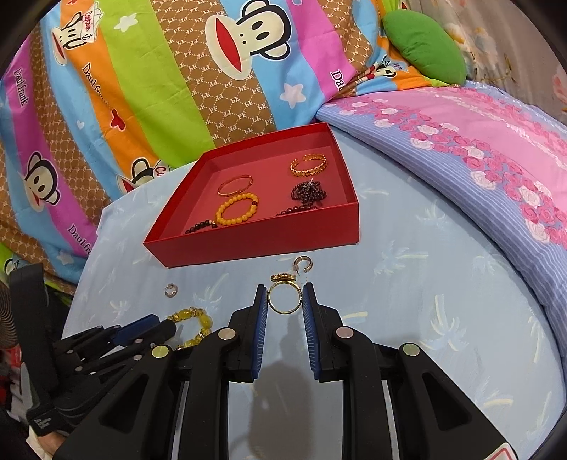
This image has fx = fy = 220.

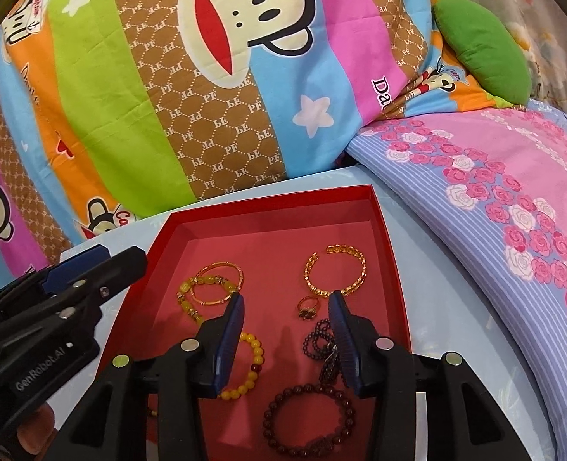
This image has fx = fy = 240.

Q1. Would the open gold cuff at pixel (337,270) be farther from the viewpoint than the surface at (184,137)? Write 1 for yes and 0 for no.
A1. 0

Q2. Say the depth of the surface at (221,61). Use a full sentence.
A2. Measured from the camera, the surface at (221,61) is 24.7 centimetres away.

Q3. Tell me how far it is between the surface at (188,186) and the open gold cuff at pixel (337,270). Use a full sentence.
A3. The segment joining the surface at (188,186) and the open gold cuff at pixel (337,270) has a length of 24.8 centimetres.

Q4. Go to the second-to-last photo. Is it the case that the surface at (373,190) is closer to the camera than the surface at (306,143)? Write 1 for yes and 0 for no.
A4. 1

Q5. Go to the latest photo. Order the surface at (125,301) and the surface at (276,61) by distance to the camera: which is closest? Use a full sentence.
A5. Comparing the surface at (125,301) with the surface at (276,61), the nearer to the camera is the surface at (125,301).

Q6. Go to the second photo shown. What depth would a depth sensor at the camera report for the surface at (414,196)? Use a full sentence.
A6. The range from the camera to the surface at (414,196) is 22.3 centimetres.

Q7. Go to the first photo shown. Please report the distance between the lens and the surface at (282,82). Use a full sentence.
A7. The depth at the surface at (282,82) is 38.6 centimetres.

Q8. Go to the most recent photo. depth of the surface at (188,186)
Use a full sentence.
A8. Relative to the camera, the surface at (188,186) sits at a depth of 33.5 centimetres.

